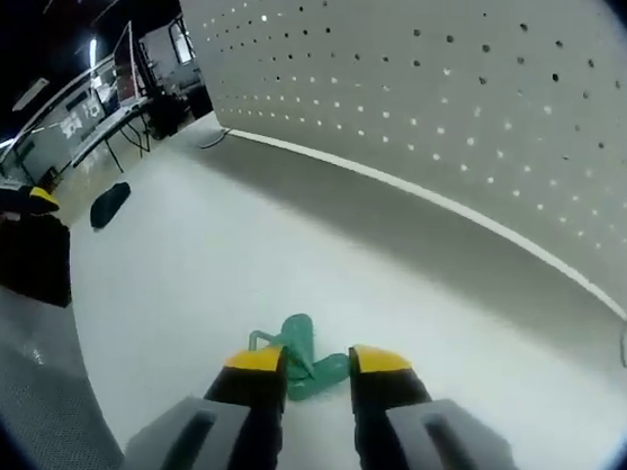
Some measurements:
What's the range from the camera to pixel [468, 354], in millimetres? 121 mm.
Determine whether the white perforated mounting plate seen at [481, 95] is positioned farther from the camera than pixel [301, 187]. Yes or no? No.
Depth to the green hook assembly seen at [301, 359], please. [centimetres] 12.4 cm.
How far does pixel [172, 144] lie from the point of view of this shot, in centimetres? 41.8 cm.
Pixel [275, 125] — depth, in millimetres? 286 mm.
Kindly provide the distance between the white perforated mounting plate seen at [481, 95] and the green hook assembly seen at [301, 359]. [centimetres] 20.9 cm.
